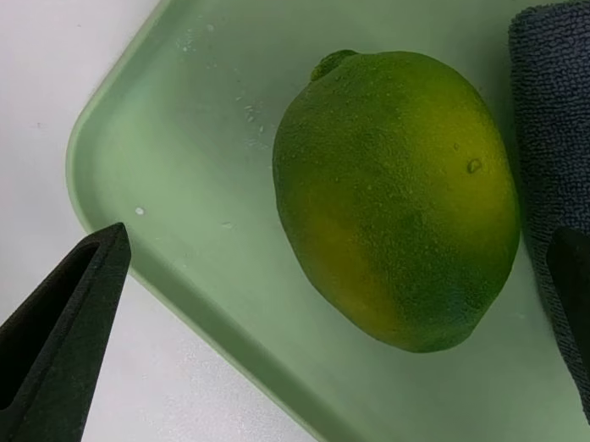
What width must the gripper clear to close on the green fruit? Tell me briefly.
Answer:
Somewhere near 5.7 centimeters.
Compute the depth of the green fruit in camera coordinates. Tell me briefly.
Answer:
Around 12.5 centimeters.
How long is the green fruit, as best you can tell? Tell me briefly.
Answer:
About 8.0 centimeters.
